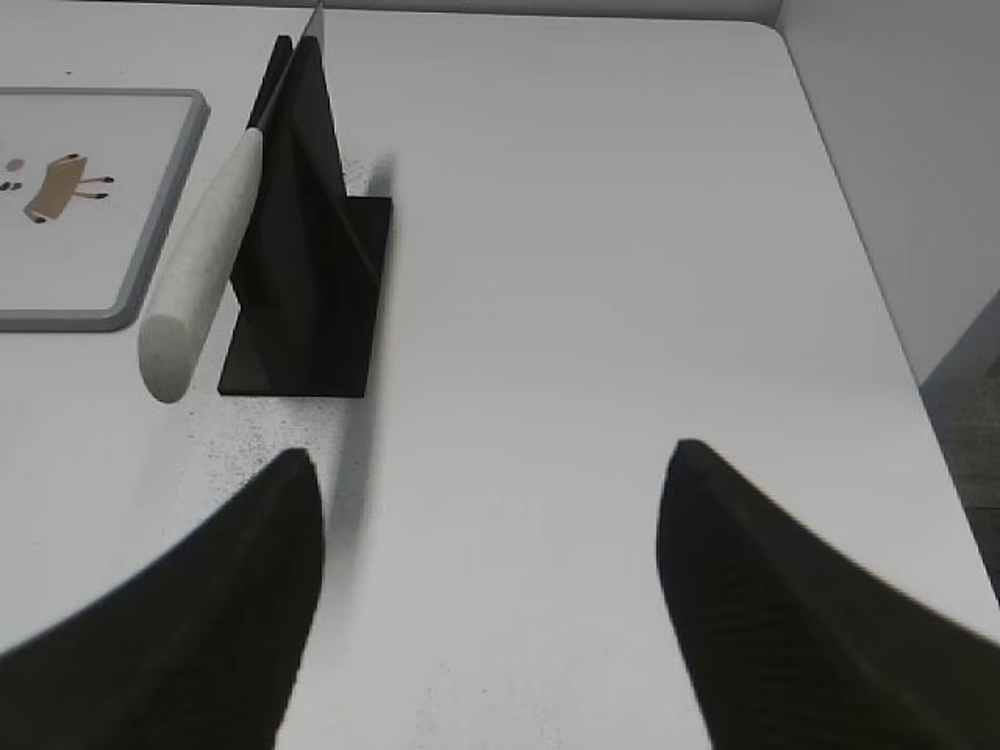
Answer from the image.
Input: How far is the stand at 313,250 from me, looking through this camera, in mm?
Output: I'd say 406mm.
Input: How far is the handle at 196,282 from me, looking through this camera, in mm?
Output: I'd say 268mm.
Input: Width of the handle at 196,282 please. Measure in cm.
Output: Looks like 2.2cm.
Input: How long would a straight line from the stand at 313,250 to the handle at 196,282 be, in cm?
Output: Best guess: 14.1cm.
